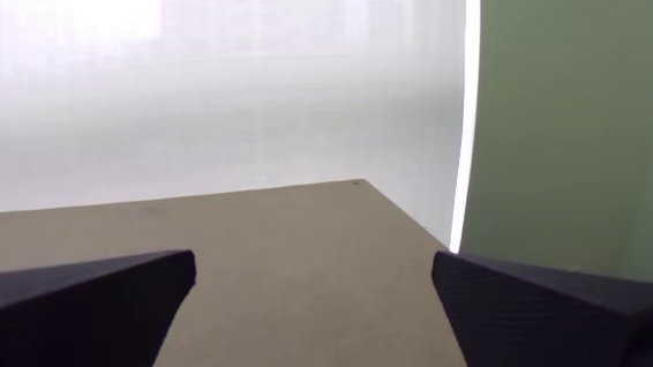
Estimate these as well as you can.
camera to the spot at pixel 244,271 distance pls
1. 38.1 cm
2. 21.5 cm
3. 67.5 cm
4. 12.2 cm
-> 1
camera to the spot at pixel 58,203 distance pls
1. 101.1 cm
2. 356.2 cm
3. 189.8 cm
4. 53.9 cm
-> 4
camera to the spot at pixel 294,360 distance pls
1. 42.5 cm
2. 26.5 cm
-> 2
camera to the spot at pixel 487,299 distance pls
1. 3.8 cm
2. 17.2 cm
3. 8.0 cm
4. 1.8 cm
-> 3
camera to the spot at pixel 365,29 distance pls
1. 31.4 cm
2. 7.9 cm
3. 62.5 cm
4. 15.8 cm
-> 3
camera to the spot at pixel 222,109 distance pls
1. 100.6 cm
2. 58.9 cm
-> 2
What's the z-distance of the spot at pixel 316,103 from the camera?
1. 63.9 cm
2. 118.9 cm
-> 1
